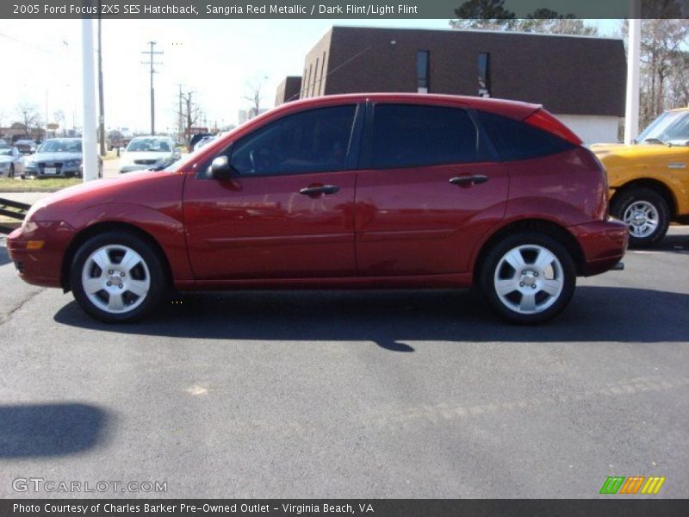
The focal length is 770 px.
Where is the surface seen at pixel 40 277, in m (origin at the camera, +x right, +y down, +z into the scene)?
(-2.40, 0.15, 6.09)

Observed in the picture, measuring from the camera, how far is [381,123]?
20.0ft

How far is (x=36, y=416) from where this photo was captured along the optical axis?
4230 mm

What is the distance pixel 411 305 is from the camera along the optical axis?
6.89 metres

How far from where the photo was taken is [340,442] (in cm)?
392

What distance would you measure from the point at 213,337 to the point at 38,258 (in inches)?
60.8

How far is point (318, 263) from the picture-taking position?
5992mm

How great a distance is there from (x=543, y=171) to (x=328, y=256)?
180 cm

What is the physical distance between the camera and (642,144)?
11.0 m

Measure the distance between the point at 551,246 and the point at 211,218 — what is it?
2.64 meters

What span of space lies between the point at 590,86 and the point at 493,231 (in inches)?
1670

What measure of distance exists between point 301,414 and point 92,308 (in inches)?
99.6

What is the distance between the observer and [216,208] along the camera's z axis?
232 inches

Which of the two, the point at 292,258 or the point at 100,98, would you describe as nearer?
the point at 292,258

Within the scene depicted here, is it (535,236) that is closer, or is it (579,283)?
(535,236)

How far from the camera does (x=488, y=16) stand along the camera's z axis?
195ft

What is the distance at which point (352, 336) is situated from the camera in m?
5.86

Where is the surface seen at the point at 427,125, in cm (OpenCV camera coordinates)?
(66, -105, 611)

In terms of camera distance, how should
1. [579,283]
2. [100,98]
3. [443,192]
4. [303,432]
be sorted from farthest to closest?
[100,98]
[579,283]
[443,192]
[303,432]

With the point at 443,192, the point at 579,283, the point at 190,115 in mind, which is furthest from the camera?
the point at 190,115

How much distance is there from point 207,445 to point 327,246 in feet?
7.81

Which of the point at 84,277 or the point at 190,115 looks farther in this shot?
the point at 190,115

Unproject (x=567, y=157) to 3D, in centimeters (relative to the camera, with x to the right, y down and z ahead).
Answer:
(177, -80, 613)
